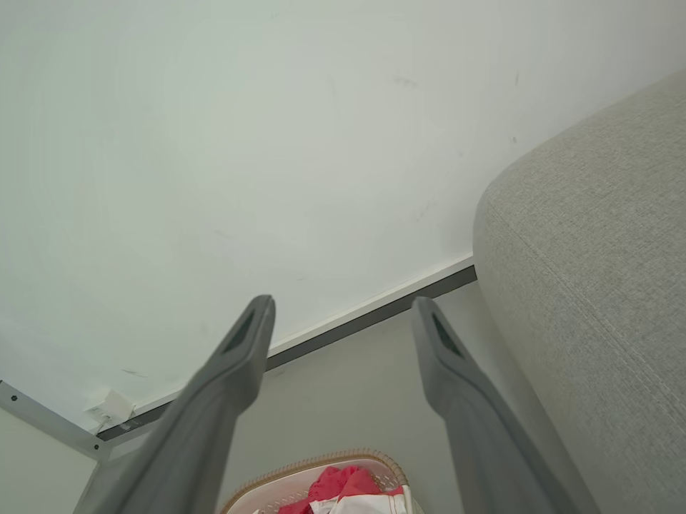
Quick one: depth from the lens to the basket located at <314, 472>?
45.6 centimeters
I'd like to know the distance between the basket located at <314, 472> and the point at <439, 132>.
57.8 centimeters
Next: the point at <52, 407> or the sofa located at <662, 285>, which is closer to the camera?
the sofa located at <662, 285>
